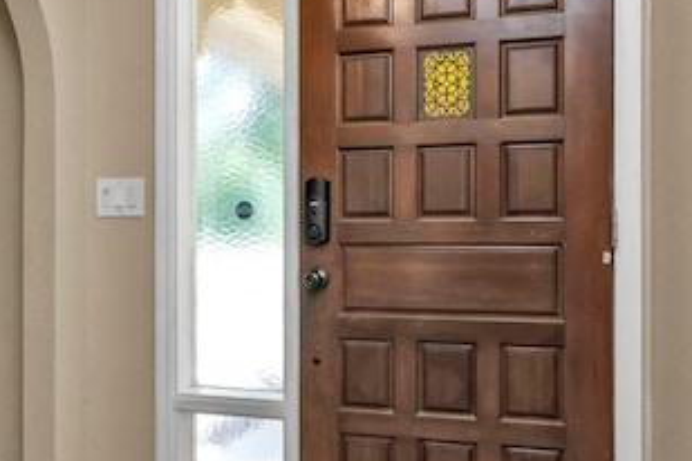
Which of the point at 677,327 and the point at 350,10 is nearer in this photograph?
the point at 677,327

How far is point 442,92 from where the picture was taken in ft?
7.73

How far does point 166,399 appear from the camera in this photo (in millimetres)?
2580

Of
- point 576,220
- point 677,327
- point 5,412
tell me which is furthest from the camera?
point 5,412

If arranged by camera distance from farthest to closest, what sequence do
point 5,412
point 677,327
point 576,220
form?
point 5,412 → point 576,220 → point 677,327

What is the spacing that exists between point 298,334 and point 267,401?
261 mm

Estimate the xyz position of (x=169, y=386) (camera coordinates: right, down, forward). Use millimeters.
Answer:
(-607, 528, 2576)

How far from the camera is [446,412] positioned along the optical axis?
7.87ft

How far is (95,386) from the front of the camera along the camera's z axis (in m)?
2.68

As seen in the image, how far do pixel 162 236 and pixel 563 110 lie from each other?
135 cm

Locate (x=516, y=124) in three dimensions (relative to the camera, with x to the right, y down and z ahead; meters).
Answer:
(0.50, -0.32, 2.30)

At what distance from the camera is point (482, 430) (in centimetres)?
237

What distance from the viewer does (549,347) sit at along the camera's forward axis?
2.32 metres

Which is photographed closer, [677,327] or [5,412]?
[677,327]

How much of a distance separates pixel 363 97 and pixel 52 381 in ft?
4.61

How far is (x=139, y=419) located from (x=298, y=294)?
74 centimetres

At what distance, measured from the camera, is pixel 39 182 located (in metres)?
2.50

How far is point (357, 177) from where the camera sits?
2431 millimetres

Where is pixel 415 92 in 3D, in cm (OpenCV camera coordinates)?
(21, -43, 237)

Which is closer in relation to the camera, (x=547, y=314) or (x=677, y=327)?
(x=677, y=327)

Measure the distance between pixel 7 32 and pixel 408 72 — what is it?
1500 mm

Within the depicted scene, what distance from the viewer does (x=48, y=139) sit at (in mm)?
2488

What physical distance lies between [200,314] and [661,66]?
5.37ft
